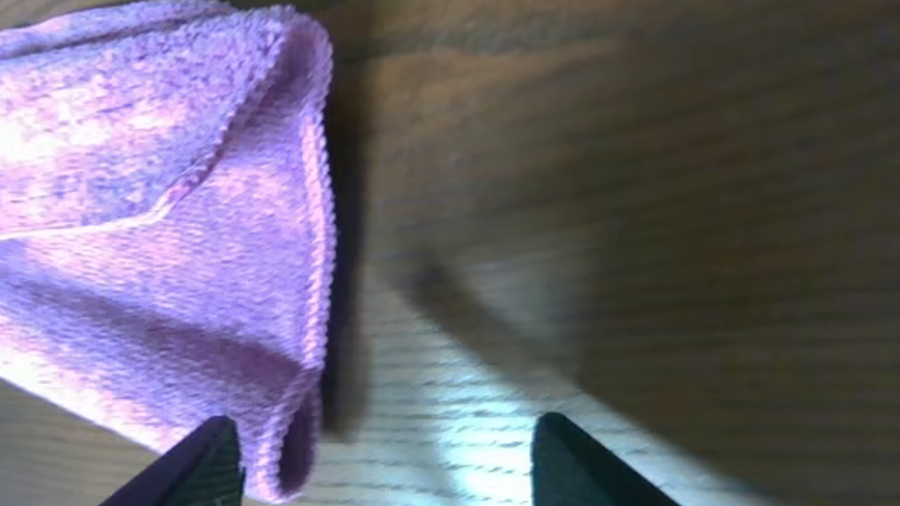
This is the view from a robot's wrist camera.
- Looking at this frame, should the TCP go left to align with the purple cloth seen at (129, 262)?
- Yes.
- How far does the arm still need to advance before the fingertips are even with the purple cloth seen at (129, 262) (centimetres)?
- 6.7 cm.
